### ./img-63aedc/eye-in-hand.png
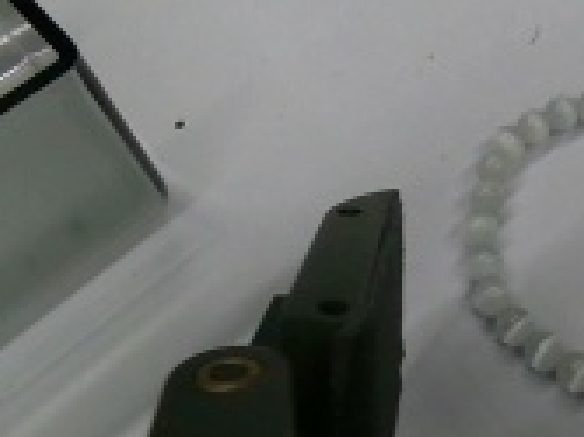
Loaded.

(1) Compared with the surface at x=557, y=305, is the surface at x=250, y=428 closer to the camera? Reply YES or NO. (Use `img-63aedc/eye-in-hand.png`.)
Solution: YES.
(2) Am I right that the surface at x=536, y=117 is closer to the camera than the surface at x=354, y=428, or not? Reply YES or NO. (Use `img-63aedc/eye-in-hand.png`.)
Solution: NO.
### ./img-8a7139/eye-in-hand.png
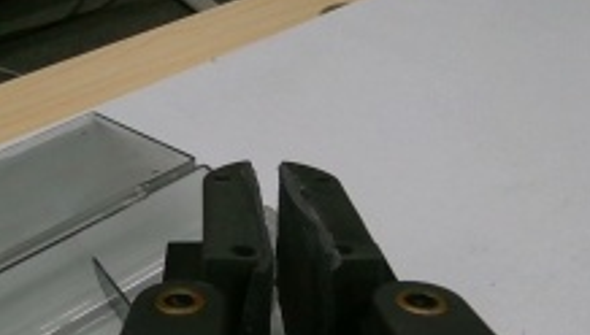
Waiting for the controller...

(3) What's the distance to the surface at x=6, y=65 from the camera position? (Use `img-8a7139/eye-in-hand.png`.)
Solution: It's about 155.1 cm away.
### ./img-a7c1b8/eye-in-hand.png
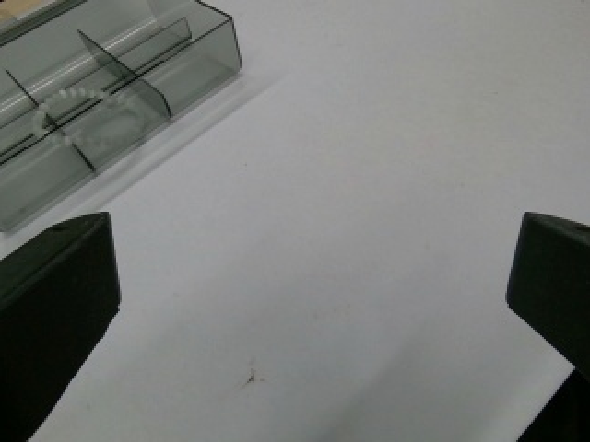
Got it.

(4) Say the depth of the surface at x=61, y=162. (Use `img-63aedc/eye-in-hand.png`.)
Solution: Close to 10.5 cm.
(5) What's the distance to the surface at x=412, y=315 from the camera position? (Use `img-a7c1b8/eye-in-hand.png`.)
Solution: Close to 17.7 cm.
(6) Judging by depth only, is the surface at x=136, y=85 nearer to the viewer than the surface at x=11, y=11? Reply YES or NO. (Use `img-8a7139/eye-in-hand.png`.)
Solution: YES.
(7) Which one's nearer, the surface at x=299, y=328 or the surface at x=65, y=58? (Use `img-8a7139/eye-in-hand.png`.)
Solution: Pretty sure it's the surface at x=299, y=328.
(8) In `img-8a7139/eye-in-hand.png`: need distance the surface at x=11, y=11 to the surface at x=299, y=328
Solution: My estimate is 194.3 cm.
